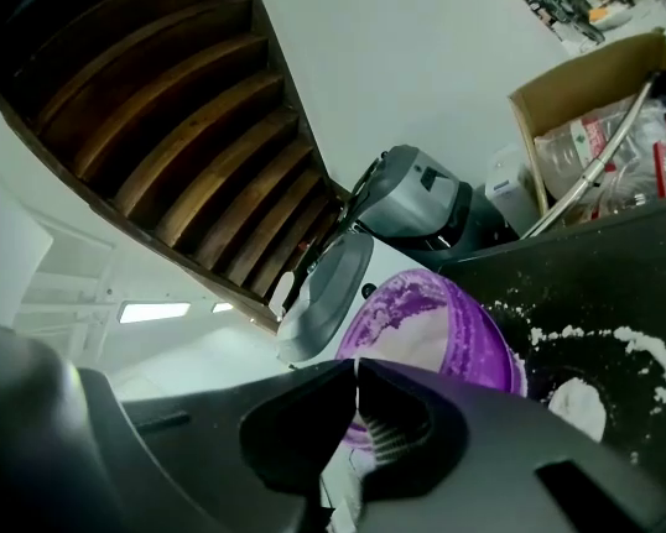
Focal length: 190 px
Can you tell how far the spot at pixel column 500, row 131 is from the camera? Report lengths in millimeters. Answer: 553 mm
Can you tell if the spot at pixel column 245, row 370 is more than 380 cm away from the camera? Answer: no
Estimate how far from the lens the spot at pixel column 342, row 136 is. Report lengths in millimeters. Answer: 1146 mm
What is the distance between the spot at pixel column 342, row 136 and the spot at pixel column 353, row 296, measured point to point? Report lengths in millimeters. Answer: 1183 mm
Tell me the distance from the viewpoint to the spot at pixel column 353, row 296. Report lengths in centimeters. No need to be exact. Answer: 49 cm
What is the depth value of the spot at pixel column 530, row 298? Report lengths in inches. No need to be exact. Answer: 6 in
